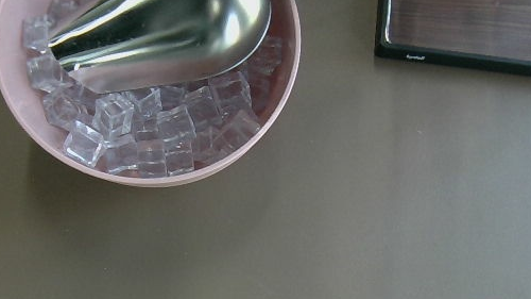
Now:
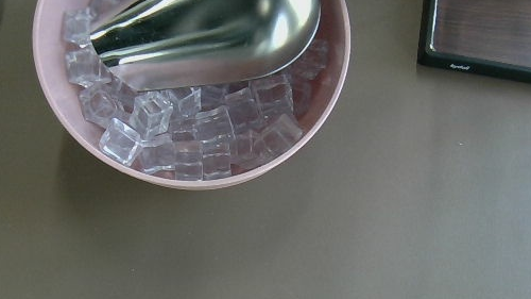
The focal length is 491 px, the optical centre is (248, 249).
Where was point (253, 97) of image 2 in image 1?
[211, 94]
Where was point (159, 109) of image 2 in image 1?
[121, 110]
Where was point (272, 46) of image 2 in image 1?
[225, 44]
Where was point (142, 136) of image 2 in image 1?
[105, 137]
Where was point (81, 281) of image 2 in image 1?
[54, 282]
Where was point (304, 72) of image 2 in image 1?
[261, 69]
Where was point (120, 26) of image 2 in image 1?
[78, 31]
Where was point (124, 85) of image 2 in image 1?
[86, 89]
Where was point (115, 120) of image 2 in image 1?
[77, 123]
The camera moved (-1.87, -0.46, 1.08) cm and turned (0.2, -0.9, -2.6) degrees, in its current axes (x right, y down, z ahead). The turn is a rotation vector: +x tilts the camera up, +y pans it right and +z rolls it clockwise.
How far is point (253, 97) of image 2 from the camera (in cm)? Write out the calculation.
Match in image 1: (211, 94)
Lens distortion: small
With the camera's turn undone = (211, 94) rotated by (-0.2, 0.9, 2.6) degrees = (226, 95)
Parallax in x = 226 - 253 = -27 px
Pixels from centre = 226 - 248 = -22 px
Depth = (focal length * move right - pixels from centre * move ahead) / parallax = (491 * (-1.87) - (-22) * 1.08) / (-27) = (-918.17 - (-23.76)) / (-27) = -894.41 / (-27) = 33.1 cm
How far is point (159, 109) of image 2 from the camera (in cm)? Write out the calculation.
Match in image 1: (121, 110)
Lens distortion: small
With the camera's turn undone = (121, 110) rotated by (-0.2, 0.9, 2.6) degrees = (136, 107)
Parallax in x = 136 - 159 = -23 px
Pixels from centre = 136 - 248 = -112 px
Depth = (focal length * move right - pixels from centre * move ahead) / parallax = (491 * (-1.87) - (-112) * 1.08) / (-23) = (-918.17 - (-120.96)) / (-23) = -797.21 / (-23) = 34.7 cm
